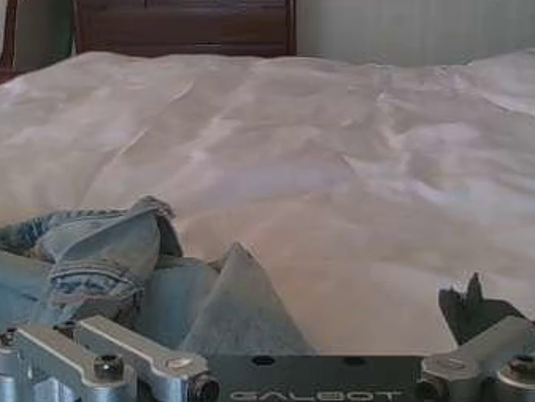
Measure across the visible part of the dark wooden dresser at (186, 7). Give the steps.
Physical size ~ 113.2 cm
Endpoints: (73, 7), (294, 7)
Apparent size = 294 - 73 = 221 px
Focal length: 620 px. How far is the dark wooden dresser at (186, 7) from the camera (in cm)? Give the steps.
Distance = focal length * physical size / apparent size = 620 * 113.2 / 221 = 317.6 cm
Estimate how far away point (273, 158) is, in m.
0.822
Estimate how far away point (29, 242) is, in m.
0.542
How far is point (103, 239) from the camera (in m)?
0.413
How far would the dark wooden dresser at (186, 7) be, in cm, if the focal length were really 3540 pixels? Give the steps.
Distance = focal length * physical size / apparent size = 3540 * 113.2 / 221 = 1813.2 cm
